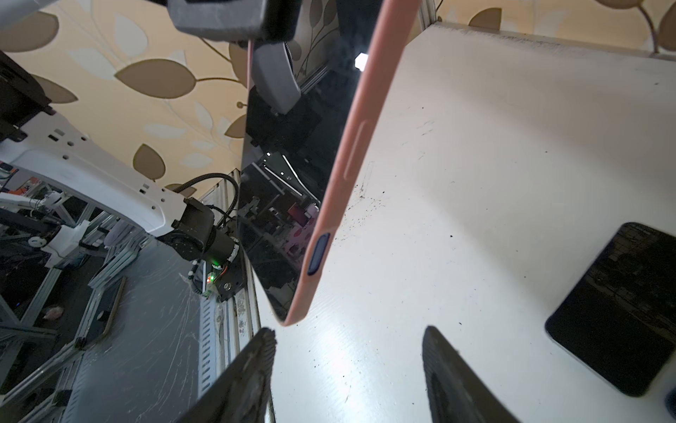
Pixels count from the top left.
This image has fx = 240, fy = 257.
### In this photo, is the gripper on the right or the left side of the pink phone case at pixel column 405, row 15?
Left

### In the photo, which way is away from the pink phone case at pixel column 405, row 15 for the gripper, vertically speaking?
Down

### If the gripper's fingertips can travel only 20 cm, is the bright glare at pixel column 360, row 62 within reach? (yes/no)
Yes

